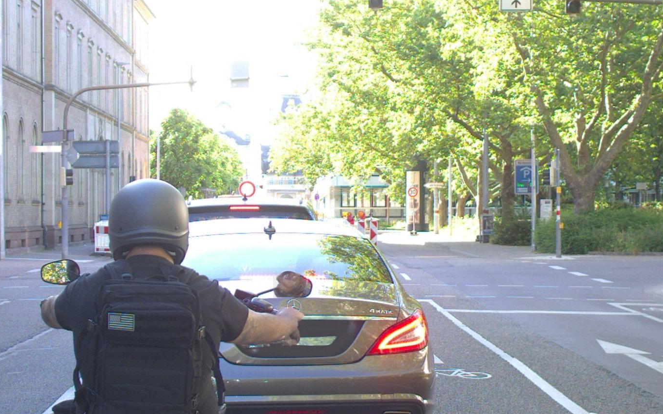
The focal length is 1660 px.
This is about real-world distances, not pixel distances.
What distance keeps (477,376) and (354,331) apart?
5985 millimetres

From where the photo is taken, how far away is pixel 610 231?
180 ft

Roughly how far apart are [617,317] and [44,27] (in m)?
37.4

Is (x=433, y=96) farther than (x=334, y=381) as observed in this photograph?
Yes

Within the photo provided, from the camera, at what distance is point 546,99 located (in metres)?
56.3

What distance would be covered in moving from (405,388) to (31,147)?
154 ft

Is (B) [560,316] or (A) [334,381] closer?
(A) [334,381]

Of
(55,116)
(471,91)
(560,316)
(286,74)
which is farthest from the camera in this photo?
(471,91)

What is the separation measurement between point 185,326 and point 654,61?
52.2 metres

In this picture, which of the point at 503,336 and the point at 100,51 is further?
the point at 100,51

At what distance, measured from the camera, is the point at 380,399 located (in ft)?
30.0

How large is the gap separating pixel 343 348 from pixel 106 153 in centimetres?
5624

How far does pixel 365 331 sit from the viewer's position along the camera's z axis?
9.26 meters

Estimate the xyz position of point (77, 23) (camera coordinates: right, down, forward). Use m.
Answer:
(-9.76, -6.99, 63.79)

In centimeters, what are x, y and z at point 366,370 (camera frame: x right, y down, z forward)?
(19, 88, 902)

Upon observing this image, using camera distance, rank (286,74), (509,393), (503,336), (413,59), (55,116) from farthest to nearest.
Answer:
(413,59), (55,116), (286,74), (503,336), (509,393)

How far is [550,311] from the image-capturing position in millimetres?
24855

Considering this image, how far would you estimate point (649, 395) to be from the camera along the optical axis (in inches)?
545

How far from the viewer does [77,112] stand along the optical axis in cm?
6364

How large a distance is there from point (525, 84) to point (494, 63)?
6.24ft

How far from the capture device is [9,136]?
51081 mm

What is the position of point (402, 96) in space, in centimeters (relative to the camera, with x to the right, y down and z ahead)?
(322, -501, 7579)

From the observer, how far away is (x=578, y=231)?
182 feet
